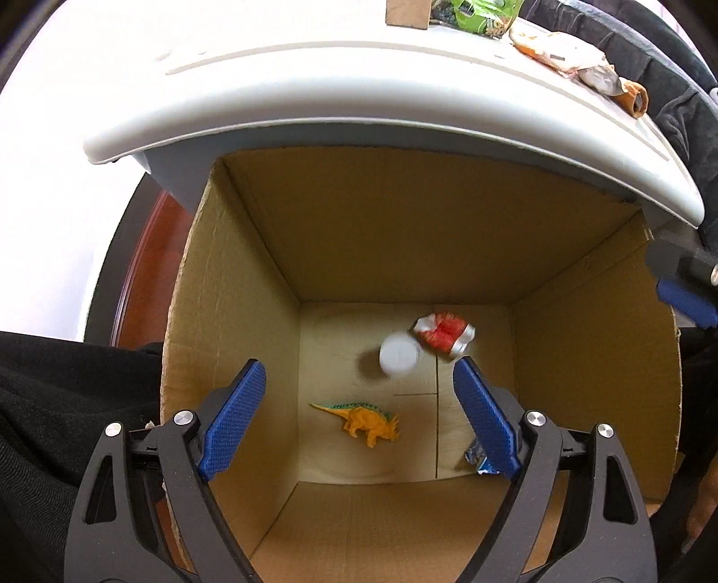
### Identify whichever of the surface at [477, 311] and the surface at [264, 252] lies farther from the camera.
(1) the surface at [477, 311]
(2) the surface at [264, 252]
(1) the surface at [477, 311]

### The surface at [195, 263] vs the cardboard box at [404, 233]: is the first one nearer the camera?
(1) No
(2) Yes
(2) Yes

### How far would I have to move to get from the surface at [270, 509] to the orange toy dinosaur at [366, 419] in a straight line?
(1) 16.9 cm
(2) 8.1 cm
(1) 16.9 cm

